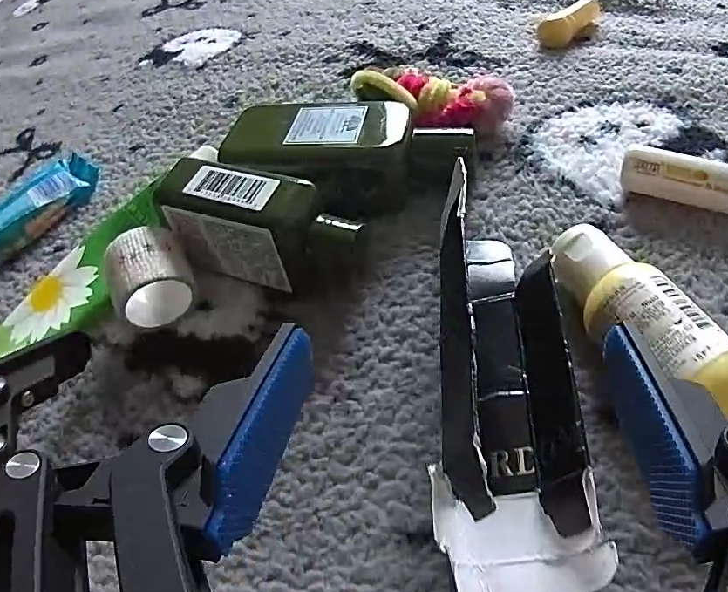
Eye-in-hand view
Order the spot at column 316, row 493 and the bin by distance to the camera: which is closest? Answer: bin not visible
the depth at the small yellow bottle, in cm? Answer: 13.2
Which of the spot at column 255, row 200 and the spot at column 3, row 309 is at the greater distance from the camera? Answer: spot at column 3, row 309
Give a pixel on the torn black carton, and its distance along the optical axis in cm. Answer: column 507, row 377, 15.1 centimetres
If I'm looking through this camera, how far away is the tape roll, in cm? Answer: 17.8
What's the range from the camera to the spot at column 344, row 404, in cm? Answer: 17.1
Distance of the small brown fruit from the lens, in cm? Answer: no small brown fruit in this image
